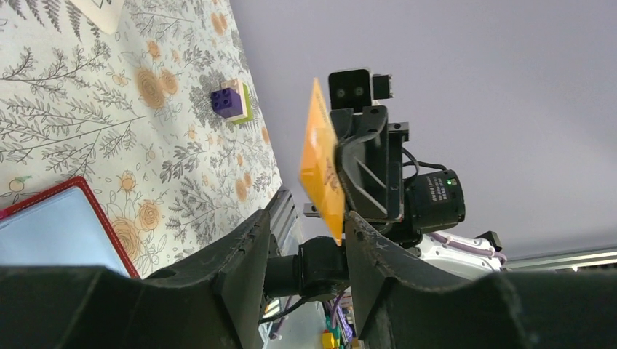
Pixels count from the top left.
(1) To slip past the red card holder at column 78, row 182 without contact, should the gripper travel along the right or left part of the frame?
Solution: right
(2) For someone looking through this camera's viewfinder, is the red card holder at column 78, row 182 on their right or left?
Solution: left
